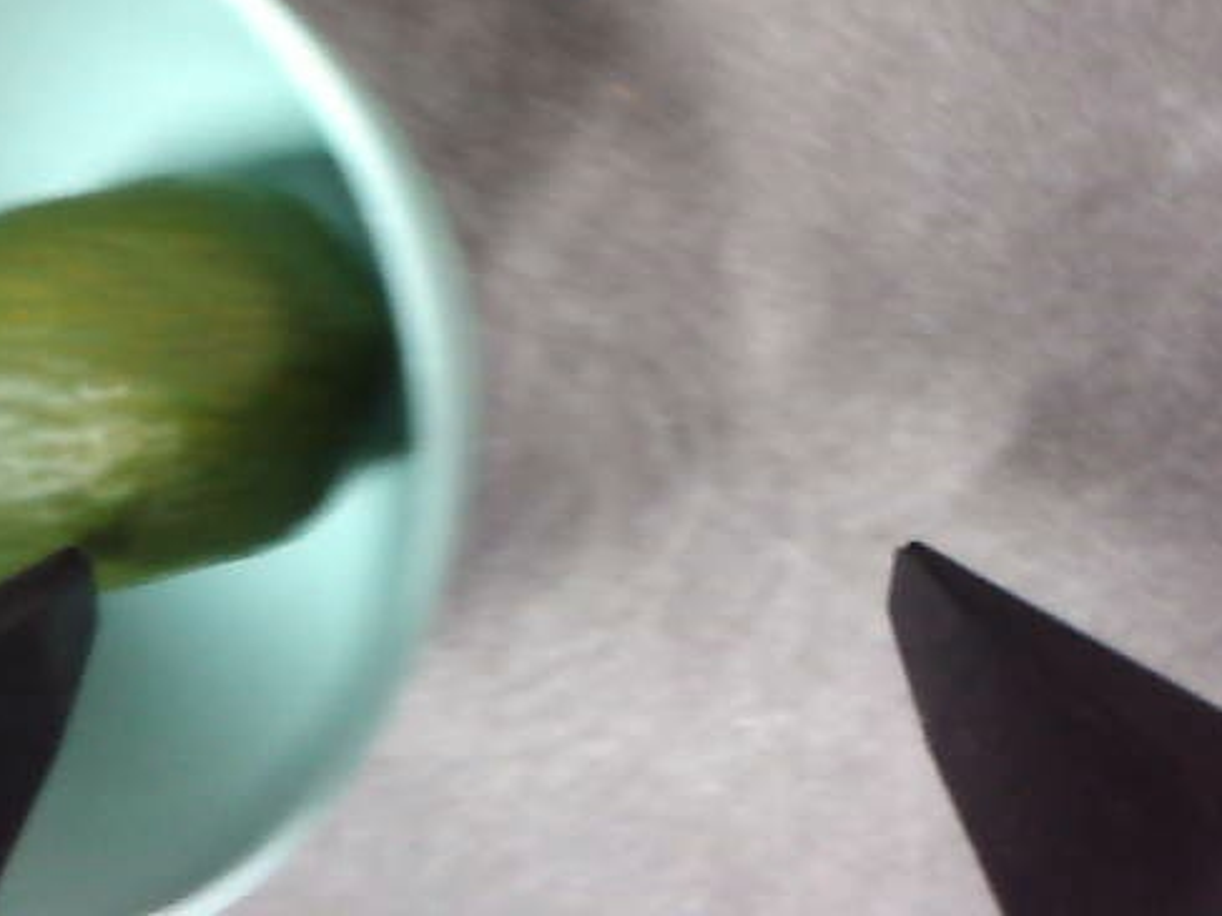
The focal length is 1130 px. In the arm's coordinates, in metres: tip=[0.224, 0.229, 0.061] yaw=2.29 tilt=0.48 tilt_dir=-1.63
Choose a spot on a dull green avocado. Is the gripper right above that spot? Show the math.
Dull green avocado: pixel (131, 375)
Spot straight below the gripper: (584, 513)
Error right in the image ≈ -0.035 m
Error up in the image ≈ 0.022 m
Image right, in the arm's axes = (cos(yaw), sin(yaw)) = (cos(2.29), sin(2.29)) = (-0.659, 0.752)
Image up, in the arm's axes = (-sin(yaw), cos(yaw)) = (-0.752, -0.659)
Move = error right × image right + error up × image up = -0.035 × (-0.659, 0.752) + 0.022 × (-0.752, -0.659) = (0.007, -0.041) m
New position = tip + move = (0.224, 0.229) + (0.007, -0.041) = (0.231, 0.188) m
Length of the move = √(0.007² + (-0.041)²) = 0.042 m
Lined up (within 0.02 m)? 0.042 ≥ 0.02, so no
